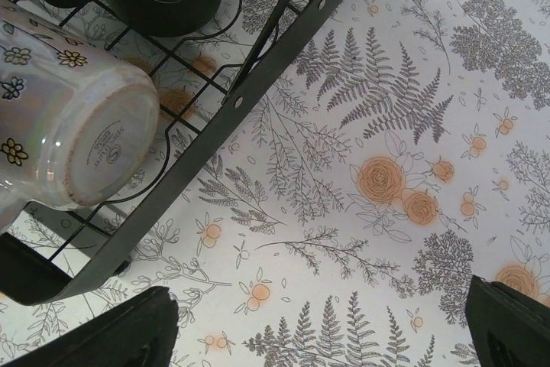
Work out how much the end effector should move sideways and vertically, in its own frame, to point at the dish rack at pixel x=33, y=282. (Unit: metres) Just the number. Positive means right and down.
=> [-0.166, 0.055]
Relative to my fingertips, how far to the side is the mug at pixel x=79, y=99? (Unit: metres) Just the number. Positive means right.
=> -0.111
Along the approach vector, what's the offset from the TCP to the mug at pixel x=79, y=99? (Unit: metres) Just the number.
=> 0.071
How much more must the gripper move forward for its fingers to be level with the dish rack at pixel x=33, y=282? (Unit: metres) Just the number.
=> 0.066
